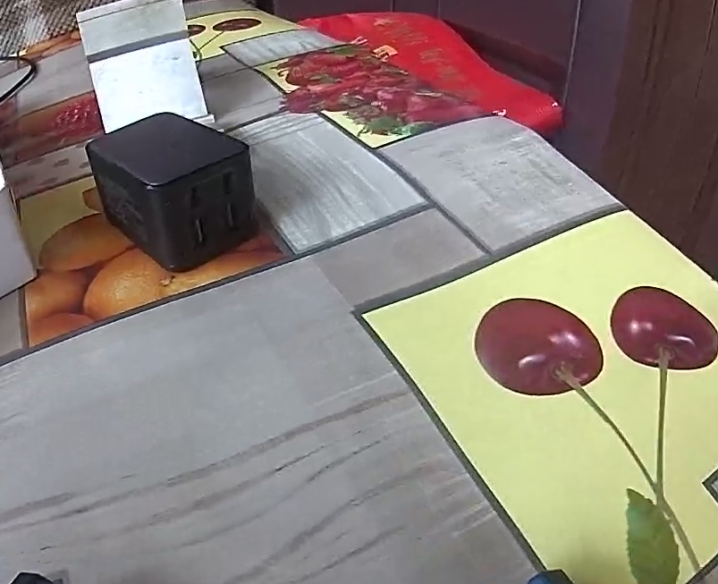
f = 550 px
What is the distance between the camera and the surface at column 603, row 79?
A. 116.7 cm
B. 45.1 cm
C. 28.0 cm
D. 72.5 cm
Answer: B
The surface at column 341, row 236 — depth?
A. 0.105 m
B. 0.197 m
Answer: B
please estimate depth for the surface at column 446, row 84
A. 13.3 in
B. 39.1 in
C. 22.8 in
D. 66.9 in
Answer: C
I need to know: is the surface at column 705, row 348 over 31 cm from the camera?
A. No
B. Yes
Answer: A
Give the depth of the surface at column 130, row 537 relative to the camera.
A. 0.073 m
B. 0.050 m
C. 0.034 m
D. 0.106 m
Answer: D
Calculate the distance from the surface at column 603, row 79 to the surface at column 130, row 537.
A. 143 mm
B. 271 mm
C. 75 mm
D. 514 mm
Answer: D
